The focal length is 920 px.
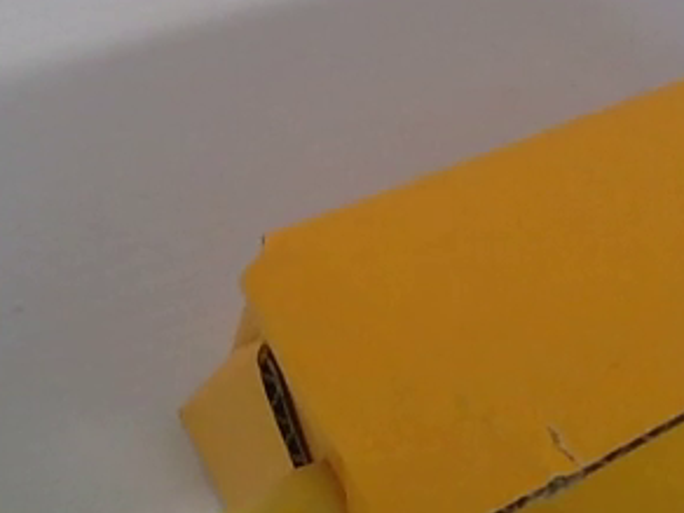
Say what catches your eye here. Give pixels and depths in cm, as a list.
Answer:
- paper box (645, 308): 9.0 cm

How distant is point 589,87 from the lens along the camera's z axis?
226 mm

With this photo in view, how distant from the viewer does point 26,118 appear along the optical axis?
187 millimetres

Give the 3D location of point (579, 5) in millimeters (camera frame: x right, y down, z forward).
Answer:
(60, -63, 228)

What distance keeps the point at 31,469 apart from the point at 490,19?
144 mm

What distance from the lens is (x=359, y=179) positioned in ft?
0.675

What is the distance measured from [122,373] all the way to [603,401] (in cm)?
12.2

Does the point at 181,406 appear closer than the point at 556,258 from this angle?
No

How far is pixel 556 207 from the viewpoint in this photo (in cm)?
9.4

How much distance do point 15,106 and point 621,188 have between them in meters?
0.134

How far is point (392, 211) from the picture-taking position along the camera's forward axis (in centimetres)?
9.1

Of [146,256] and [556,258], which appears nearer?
[556,258]

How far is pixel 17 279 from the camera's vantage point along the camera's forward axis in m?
0.183

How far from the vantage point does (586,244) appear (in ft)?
0.304

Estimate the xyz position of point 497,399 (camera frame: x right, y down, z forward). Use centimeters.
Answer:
(1.4, 1.3, 8.4)

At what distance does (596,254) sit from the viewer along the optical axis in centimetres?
9.2

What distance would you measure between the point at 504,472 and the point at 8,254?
0.132m
